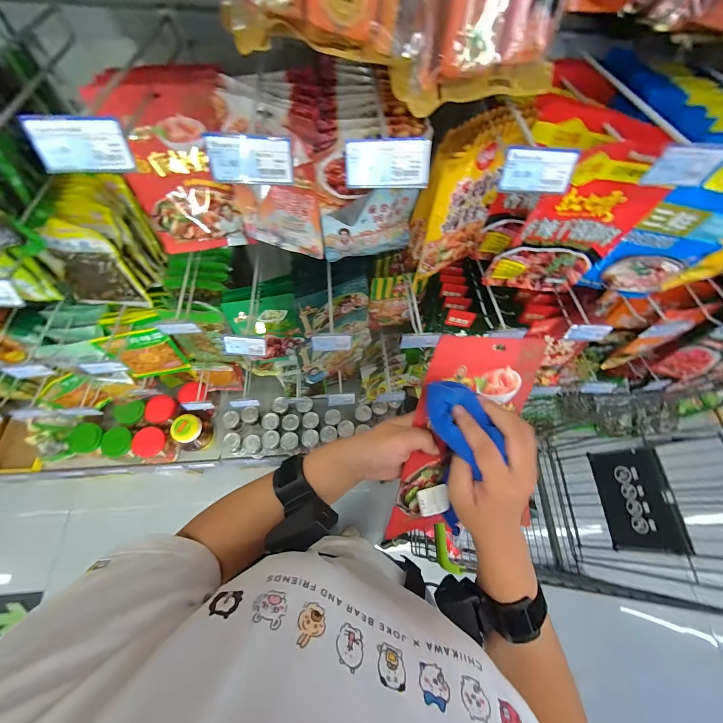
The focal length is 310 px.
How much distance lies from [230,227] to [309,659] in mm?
603

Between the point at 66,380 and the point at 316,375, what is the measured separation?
859 mm

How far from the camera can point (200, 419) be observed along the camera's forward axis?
44.04 inches

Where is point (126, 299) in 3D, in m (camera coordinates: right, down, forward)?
(-0.544, -0.144, 0.721)

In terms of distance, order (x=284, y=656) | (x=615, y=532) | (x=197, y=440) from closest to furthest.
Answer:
(x=284, y=656) < (x=615, y=532) < (x=197, y=440)

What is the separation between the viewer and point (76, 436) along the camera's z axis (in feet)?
3.772

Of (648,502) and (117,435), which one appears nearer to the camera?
(648,502)

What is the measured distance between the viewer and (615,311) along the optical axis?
0.923 m

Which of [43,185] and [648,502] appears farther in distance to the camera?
[648,502]

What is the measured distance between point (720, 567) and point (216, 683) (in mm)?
1010

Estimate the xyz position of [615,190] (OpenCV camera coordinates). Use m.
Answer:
(0.359, -0.242, 0.441)

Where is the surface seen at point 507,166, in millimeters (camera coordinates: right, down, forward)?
(152, -203, 325)

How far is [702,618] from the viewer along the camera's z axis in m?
1.182

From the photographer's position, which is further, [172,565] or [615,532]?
[615,532]

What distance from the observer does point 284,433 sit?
1166 millimetres

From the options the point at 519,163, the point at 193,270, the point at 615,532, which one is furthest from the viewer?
the point at 615,532

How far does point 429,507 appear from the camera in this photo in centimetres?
33.3

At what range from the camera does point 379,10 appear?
0.254 metres

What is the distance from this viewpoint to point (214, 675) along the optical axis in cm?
16.4

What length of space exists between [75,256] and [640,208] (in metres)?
0.994

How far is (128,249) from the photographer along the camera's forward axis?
2.219 ft

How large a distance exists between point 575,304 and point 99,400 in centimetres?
155.8

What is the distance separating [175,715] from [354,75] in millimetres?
644
